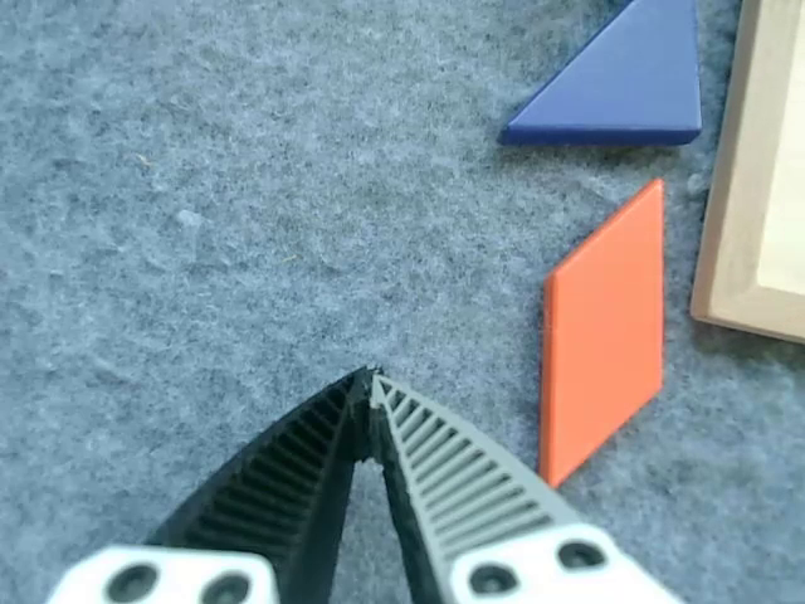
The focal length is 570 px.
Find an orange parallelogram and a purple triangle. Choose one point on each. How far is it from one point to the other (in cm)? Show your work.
Orange parallelogram: at (604, 332), depth ≈ 12.7 cm
Purple triangle: at (629, 83), depth ≈ 13.1 cm
Difference across the image ≈ 5.7 cm
Depth difference = 13.1 − 12.7 = 0.4 cm
Straight-line distance = √(difference across the image² + depth difference²) = √(5.7² + 0.4²) = 5.7 cm
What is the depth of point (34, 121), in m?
0.14
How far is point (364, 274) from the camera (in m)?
0.14
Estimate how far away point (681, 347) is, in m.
0.14
